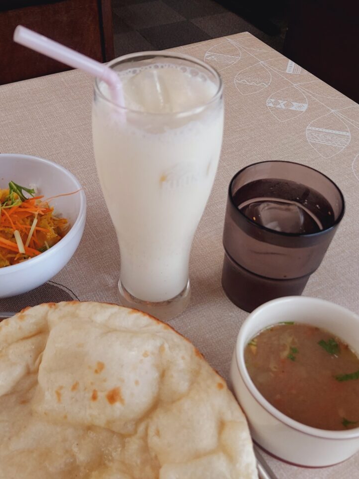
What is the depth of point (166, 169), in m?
0.253
